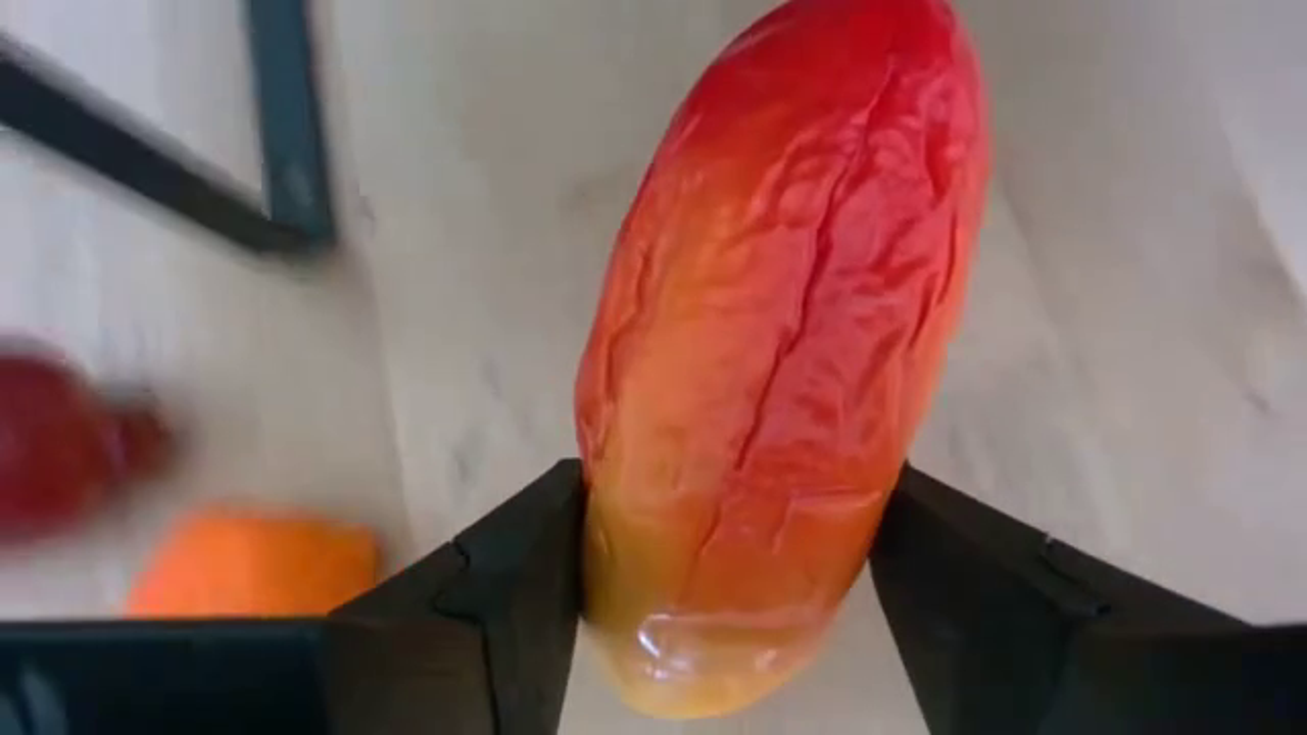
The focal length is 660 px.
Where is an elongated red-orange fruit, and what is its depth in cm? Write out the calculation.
Position in the image: (766, 335)
Edge pixels: (602, 293), (928, 401)
Size in the image = √((928 − 602)² + (401 − 293)²) = 343 px
Real size ≈ 4.4 cm
Distance from the camera = focal length × real size ÷ size in the image = 660 × 4.4 ÷ 343 = 8.5 cm
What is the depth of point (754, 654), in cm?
8.5
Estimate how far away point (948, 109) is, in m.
0.08
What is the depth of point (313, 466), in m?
0.13
